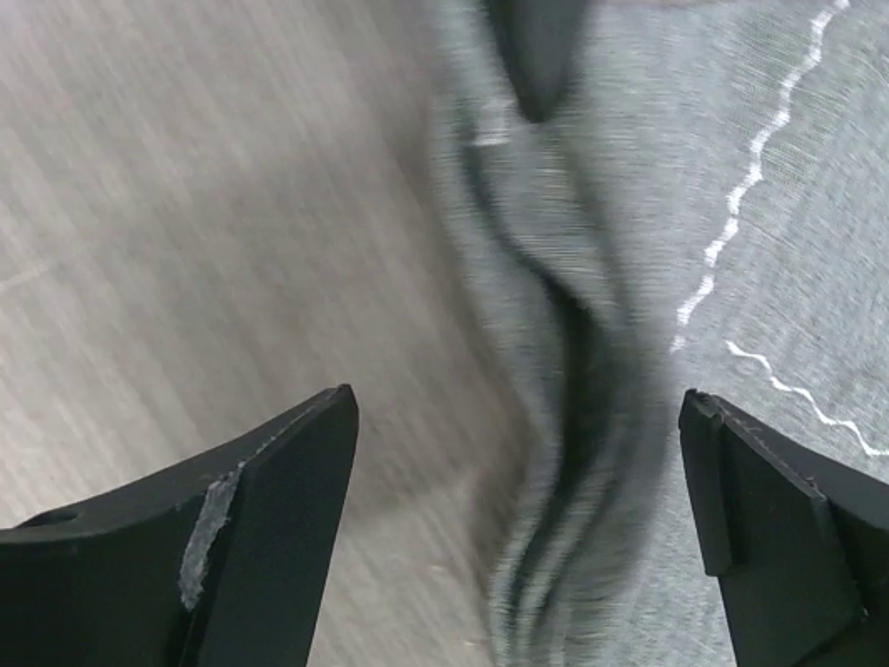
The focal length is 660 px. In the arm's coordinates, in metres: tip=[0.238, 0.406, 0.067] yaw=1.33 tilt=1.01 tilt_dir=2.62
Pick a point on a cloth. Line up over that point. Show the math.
Cloth: pixel (781, 208)
Where the gripper would land: (456, 405)
Offset right in the image ≈ 0.124 m
Offset up in the image ≈ 0.074 m
Image right, in the arm's axes = (cos(yaw), sin(yaw)) = (cos(1.33), sin(1.33)) = (0.238, 0.971)
Image up, in the arm's axes = (-sin(yaw), cos(yaw)) = (-0.971, 0.238)
Move = offset right × image right + offset up × image up = 0.124 × (0.238, 0.971) + 0.074 × (-0.971, 0.238) = (-0.042, 0.138) m
Goal = tip + move = (0.238, 0.406) + (-0.042, 0.138) = (0.196, 0.544) m
Distance to move = √((-0.042)² + 0.138²) = 0.144 m
Already lined up (within 0.02 m)? 0.144 ≥ 0.02, so no
